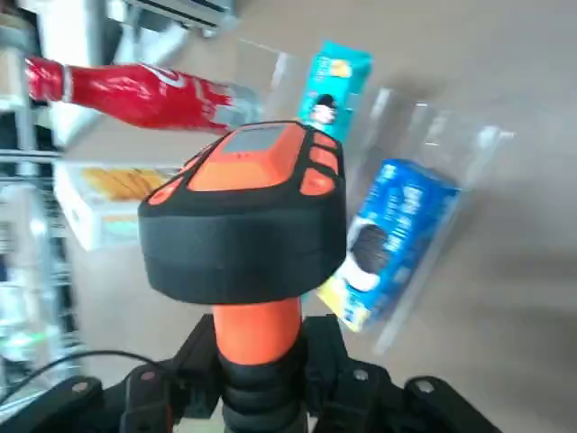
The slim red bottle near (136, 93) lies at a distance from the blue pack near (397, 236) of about 0.26 meters.
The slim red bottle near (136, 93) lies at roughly 0.27 meters from the camera.
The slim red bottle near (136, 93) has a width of 0.05 meters.
